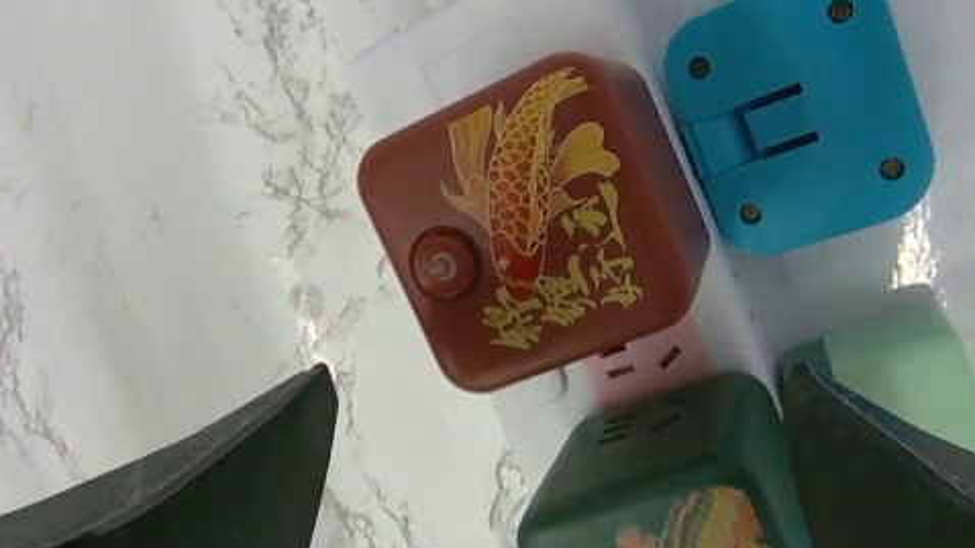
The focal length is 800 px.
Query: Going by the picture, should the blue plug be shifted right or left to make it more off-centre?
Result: Right.
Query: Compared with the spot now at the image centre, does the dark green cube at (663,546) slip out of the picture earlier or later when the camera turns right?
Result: Later.
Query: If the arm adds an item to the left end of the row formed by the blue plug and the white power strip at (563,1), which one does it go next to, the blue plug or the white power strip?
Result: The white power strip.
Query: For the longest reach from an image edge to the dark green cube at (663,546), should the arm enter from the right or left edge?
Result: Left.
